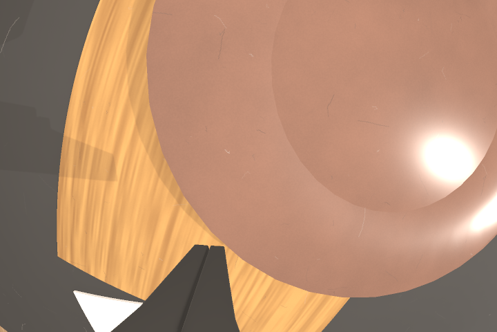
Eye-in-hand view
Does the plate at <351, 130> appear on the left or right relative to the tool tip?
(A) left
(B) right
(B)
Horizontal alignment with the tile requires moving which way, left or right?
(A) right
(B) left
(B)
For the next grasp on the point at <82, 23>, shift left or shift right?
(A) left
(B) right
(A)
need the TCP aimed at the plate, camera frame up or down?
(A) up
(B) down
(A)
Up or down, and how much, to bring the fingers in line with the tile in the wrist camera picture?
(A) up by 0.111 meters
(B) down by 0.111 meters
(B)
